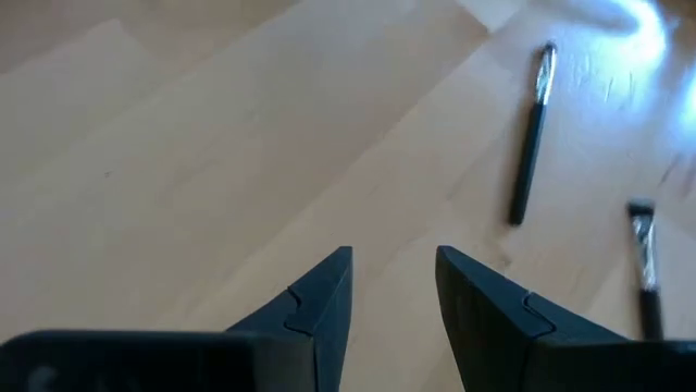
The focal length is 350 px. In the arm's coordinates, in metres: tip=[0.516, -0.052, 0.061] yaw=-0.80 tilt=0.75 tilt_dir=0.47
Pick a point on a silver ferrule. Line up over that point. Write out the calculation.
Silver ferrule: at (644, 228)
Going straight down, the gripper lands at: (338, 285)
Error right in the image ~ 0.193 m
Error up in the image ~ 0.040 m
Image right, in the arm's axes = (cos(yaw), sin(yaw)) = (cos(-0.80), sin(-0.80)) = (0.697, -0.717)
Image up, in the arm's axes = (-sin(yaw), cos(yaw)) = (0.717, 0.697)
Move = error right * image right + error up * image up = 0.193 * (0.697, -0.717) + 0.040 * (0.717, 0.697) = (0.163, -0.111) m
New position = tip + move = (0.516, -0.052) + (0.163, -0.111) = (0.679, -0.163) m
Length of the move = sqrt(0.163**2 + (-0.111)**2) = 0.197 m
Already lined up (within 0.02 m)? 0.197 >= 0.02, so no
